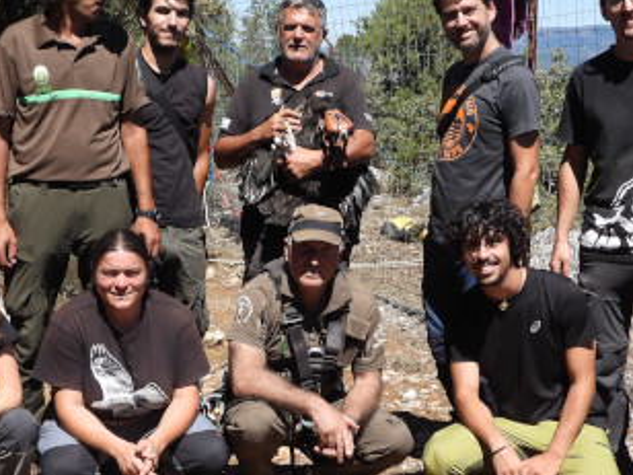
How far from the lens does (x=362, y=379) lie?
411 cm

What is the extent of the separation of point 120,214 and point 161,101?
2.11 ft

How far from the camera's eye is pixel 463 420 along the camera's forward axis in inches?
161

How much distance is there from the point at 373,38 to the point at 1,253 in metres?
8.46

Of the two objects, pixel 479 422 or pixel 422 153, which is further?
pixel 422 153

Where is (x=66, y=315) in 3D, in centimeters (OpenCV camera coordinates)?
(-101, 32, 391)

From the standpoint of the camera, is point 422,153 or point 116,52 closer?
point 116,52

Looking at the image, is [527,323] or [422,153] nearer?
[527,323]

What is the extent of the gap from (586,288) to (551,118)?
10.1m

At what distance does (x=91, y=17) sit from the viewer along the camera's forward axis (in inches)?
163

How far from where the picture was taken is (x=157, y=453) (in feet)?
12.6

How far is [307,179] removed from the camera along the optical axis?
171 inches

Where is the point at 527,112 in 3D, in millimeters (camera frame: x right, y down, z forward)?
(863, -515, 4142)

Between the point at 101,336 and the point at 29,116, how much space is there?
0.98 m

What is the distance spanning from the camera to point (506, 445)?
3918mm

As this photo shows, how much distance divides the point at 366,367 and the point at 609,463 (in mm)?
1028

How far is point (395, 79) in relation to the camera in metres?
12.1

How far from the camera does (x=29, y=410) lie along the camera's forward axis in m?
4.31

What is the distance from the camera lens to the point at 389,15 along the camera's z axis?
11450 millimetres

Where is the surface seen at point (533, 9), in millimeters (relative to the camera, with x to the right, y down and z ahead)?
(1323, -1399, 6189)

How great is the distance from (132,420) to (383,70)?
9063 mm
